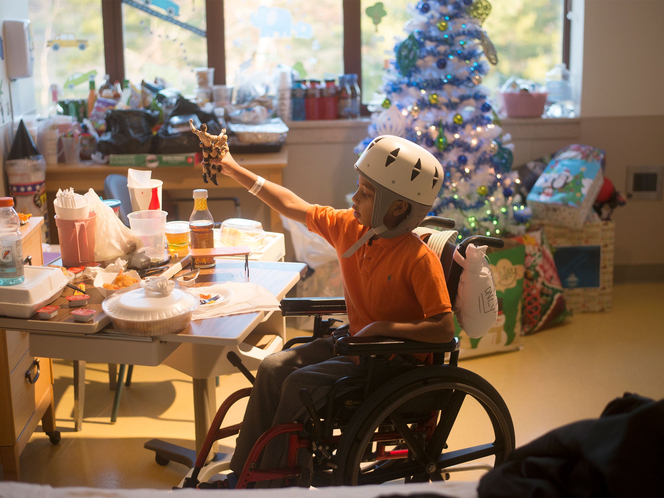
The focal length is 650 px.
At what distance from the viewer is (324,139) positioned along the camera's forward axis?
4094 mm

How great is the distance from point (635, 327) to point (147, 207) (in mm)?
2752

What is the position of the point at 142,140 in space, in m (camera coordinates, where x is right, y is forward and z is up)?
(-1.01, 3.47, 0.58)

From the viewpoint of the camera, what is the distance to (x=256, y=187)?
6.90 feet

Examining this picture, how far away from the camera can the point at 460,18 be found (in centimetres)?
331

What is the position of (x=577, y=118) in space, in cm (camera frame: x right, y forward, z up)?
(156, 412, 83)

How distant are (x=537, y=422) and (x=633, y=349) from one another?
3.22ft

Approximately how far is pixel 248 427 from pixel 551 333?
231 centimetres

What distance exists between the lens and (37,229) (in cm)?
236

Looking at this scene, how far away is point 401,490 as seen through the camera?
121 cm

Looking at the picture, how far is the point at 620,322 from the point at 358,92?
2.08m

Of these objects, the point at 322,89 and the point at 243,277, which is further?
the point at 322,89

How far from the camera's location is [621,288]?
4.23m

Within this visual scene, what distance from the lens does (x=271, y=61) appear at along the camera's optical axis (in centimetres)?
418

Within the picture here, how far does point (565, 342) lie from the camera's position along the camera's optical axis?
11.3 ft

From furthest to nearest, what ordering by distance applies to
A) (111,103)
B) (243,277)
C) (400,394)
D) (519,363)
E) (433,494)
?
(111,103)
(519,363)
(243,277)
(400,394)
(433,494)

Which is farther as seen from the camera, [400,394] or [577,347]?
[577,347]

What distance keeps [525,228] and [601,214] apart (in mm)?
690

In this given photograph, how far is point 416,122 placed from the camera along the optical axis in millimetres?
3352

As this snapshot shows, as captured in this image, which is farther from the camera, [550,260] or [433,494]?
[550,260]

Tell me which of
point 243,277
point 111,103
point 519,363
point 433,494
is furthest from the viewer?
point 111,103

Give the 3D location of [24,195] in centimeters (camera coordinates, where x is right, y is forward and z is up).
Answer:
(-155, 328, 27)

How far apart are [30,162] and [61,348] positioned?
6.29 feet
